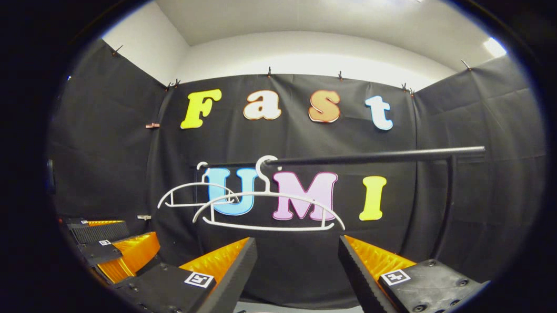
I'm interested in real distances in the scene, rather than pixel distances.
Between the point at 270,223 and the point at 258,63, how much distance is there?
128.4 cm

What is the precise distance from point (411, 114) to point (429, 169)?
0.531m

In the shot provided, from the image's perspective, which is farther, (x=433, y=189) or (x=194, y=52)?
(x=194, y=52)

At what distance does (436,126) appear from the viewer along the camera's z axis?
2.562 feet

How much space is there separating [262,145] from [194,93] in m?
0.675

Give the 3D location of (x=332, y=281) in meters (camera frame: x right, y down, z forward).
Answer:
(0.298, 0.855, 0.705)

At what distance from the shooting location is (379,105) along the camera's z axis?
0.997m

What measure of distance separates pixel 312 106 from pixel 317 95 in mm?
116

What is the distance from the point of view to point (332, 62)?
1.225m

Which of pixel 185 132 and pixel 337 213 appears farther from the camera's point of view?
pixel 185 132

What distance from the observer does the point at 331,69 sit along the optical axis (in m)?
1.189

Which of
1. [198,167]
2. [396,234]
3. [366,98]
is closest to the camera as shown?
[198,167]

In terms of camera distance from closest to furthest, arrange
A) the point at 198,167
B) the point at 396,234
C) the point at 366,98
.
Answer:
the point at 198,167
the point at 396,234
the point at 366,98

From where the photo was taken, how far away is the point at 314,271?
73.0cm

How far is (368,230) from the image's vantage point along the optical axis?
30.03 inches

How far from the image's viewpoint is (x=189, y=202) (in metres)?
0.894

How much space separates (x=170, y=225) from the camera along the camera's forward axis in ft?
2.761

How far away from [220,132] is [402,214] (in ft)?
4.129

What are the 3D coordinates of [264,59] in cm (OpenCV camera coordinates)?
(-13.9, -90.2, 116.5)

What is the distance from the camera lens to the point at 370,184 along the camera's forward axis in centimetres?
82.6

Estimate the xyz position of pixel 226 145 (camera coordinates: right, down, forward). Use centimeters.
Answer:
(-30.6, -7.6, 95.2)

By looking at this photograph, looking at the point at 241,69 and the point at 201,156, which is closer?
the point at 201,156

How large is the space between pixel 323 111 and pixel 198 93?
863 millimetres
